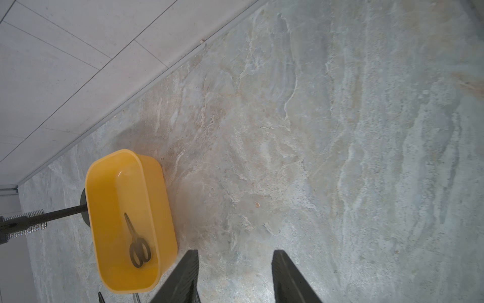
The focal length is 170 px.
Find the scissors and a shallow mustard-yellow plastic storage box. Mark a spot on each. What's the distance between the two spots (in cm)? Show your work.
Scissors: pixel (137, 249), depth ≈ 39.0 cm
Shallow mustard-yellow plastic storage box: pixel (125, 182), depth ≈ 41.2 cm
Difference across the image ≈ 14.7 cm
Depth difference = 41.2 − 39.0 = 2.2 cm
Total distance = √(difference across the image² + depth difference²) = √(14.7² + 2.2²) = 14.9 cm
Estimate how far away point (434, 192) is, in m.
0.226
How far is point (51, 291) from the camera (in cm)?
52.2
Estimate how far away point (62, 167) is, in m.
0.510
